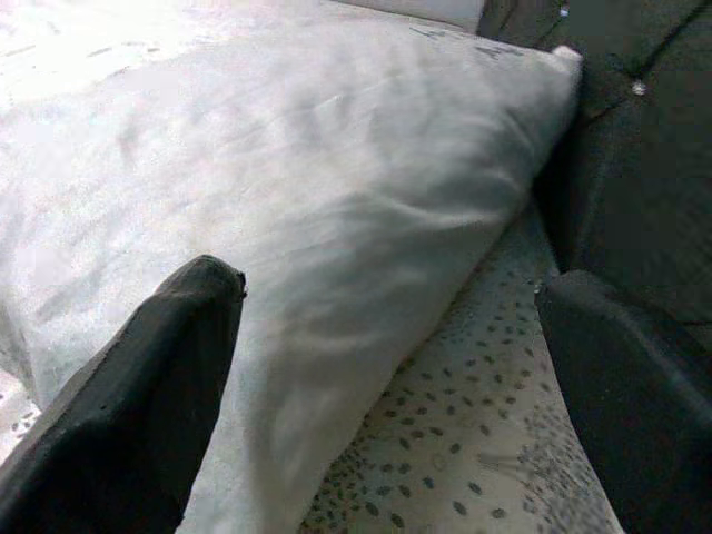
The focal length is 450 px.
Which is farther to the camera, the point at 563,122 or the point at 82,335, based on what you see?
the point at 563,122

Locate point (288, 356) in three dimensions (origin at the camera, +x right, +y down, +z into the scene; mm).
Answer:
(-24, 34, 166)

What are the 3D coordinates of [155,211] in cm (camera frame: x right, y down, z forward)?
(-8.6, -2.2, 19.8)

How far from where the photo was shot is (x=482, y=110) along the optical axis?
0.329 m

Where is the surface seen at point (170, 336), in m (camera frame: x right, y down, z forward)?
(-0.027, 0.011, 0.067)

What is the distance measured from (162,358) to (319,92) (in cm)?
24.2

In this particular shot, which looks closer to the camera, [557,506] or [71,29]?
[557,506]

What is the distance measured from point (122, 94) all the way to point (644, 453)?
0.965 feet

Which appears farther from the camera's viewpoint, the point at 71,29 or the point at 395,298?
the point at 71,29

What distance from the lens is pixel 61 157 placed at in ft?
0.762

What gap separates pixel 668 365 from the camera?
0.208ft

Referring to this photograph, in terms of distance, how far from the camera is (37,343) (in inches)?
7.06

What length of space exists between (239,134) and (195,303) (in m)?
0.180

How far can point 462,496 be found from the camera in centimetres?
26.6

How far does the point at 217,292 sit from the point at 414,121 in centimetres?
22.5

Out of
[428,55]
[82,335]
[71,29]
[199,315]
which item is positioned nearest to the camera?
[199,315]

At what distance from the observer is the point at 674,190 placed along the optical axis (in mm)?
306

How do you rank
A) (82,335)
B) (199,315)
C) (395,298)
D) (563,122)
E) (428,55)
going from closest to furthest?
(199,315) < (82,335) < (395,298) < (428,55) < (563,122)

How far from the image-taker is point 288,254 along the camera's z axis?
0.184 meters

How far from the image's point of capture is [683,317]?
0.904ft

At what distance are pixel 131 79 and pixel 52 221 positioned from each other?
0.120m

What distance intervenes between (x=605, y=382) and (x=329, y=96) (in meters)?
0.239

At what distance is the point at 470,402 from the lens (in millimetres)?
317
